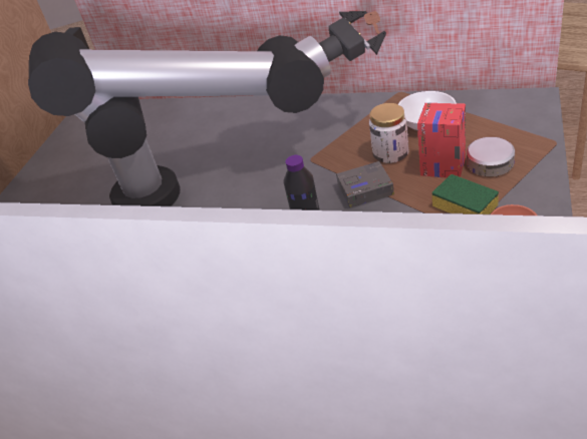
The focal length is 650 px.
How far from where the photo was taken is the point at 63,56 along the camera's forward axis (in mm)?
1055

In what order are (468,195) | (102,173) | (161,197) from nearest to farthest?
(468,195) < (161,197) < (102,173)

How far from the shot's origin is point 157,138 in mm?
1490

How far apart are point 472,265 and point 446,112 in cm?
63.5

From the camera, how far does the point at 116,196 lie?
4.224ft

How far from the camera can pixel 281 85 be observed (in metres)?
1.16

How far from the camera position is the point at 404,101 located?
1357 mm

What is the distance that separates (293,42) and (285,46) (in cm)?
3.1

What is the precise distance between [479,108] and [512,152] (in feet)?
0.70

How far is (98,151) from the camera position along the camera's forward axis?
1.17 m

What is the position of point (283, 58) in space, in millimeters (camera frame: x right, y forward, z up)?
(-18, 1157, 287)

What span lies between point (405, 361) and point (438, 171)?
585 mm

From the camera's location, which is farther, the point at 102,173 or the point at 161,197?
the point at 102,173

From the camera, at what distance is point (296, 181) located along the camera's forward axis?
1.11m

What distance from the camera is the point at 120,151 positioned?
1.18 meters

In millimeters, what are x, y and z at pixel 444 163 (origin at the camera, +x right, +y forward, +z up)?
(275, 1185, 102)

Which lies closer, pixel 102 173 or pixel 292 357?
pixel 292 357
